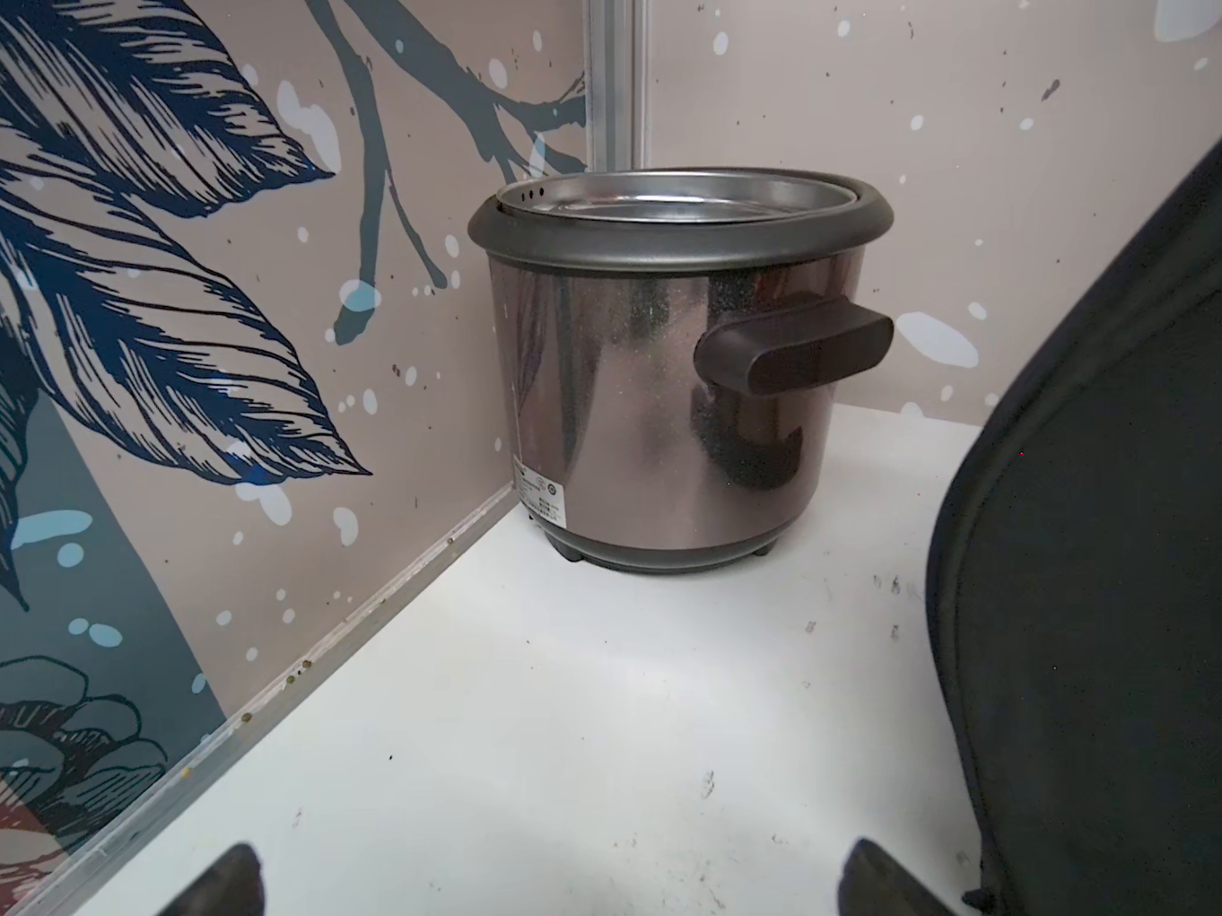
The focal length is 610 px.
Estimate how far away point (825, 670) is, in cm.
29.0
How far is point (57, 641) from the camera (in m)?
0.268
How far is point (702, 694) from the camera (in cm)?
28.3
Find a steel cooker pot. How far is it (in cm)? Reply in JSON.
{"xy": [685, 330], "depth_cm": 25.0}
